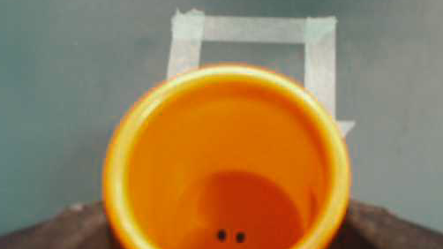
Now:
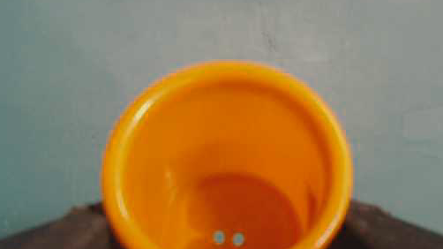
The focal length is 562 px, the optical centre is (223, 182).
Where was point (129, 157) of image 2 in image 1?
moved
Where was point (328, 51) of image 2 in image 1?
out of view
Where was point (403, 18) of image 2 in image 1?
out of view
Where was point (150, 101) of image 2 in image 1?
moved
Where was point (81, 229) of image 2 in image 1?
on the gripper
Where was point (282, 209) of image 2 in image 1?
moved
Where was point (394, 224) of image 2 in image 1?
on the gripper
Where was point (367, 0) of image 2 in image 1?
out of view
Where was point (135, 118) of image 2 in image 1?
moved
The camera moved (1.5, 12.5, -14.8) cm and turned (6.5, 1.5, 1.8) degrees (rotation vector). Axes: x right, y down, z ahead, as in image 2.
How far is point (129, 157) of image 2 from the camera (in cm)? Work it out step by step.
Same point in image 1: it moved, so can't triangulate
Depth by eye ~ 12.3 cm
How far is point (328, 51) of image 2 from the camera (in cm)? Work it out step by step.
Same point in image 1: out of view, so can't triangulate
Depth by eye ~ 29.5 cm
